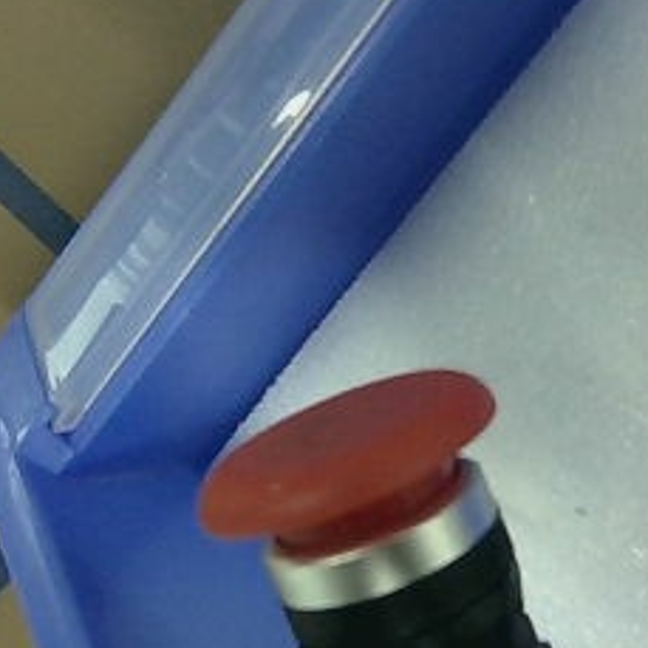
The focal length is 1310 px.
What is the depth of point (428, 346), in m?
0.28
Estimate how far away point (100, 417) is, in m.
0.26
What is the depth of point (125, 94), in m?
0.31
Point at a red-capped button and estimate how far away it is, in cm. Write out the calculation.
Location: (355, 468)
Edges: (210, 531), (493, 409)
Size in the image = sqrt((493 - 210)**2 + (531 - 409)**2) = 308 px
Real size ~ 3.6 cm
Depth = focal length * real size / size in the image = 1310 * 3.6 / 308 = 15.3 cm
